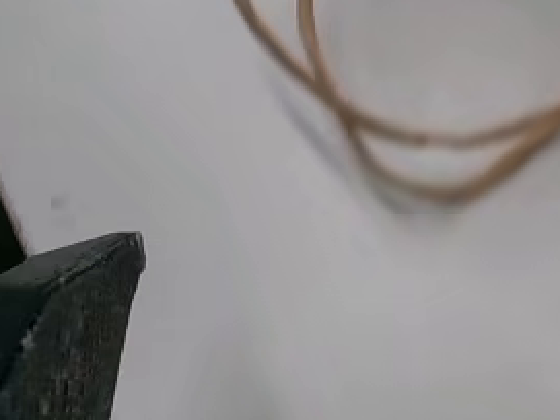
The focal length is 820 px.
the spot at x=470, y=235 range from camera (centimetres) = 17.7
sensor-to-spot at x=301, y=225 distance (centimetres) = 18.6
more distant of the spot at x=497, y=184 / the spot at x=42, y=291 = spot at x=497, y=184
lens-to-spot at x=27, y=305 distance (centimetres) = 7.6
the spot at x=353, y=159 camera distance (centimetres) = 19.0
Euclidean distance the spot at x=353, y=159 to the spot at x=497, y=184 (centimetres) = 3.4
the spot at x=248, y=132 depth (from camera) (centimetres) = 19.9
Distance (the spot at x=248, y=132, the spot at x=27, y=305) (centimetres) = 12.7
